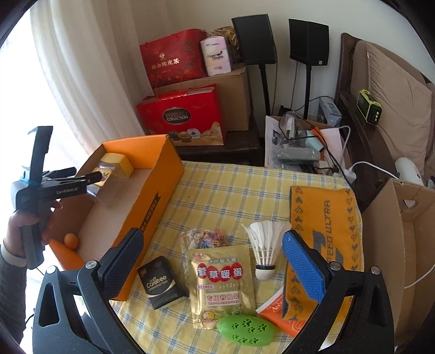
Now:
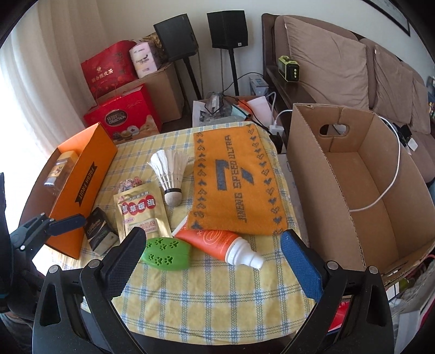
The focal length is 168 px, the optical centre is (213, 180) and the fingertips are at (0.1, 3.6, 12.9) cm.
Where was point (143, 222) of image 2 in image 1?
[225, 293]
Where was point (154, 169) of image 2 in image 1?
[251, 238]
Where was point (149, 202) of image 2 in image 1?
[235, 272]
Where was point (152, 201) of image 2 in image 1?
[239, 271]
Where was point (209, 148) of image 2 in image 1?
[307, 212]
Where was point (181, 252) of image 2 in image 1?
[267, 335]
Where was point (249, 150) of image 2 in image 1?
[345, 225]
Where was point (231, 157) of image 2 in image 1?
[327, 231]
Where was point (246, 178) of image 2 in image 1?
[338, 262]
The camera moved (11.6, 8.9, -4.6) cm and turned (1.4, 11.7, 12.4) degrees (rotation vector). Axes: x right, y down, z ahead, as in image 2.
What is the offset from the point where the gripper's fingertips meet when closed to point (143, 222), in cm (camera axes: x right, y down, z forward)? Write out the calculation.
Match in image 1: (225, 293)
Lens distortion: too large to triangulate
Depth ≈ 23.3 cm
Right of the camera ≈ -10.6 cm
Down from the camera ≈ 6.3 cm
From the fingertips = (right, down, depth) - fingertips = (-10.6, 6.3, 23.3) - (0.1, 3.6, 12.9) = (-10.7, 2.7, 10.4) cm
Between the fingers? no
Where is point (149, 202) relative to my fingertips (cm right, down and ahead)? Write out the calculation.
Match in image 1: (235, 272)
Lens distortion: too large to triangulate
Depth ≈ 24.9 cm
Right of the camera ≈ -10.0 cm
Down from the camera ≈ 3.4 cm
From the fingertips = (right, down, depth) - fingertips = (-10.0, 3.4, 24.9) - (0.1, 3.6, 12.9) = (-10.1, -0.2, 12.0) cm
Between the fingers? no
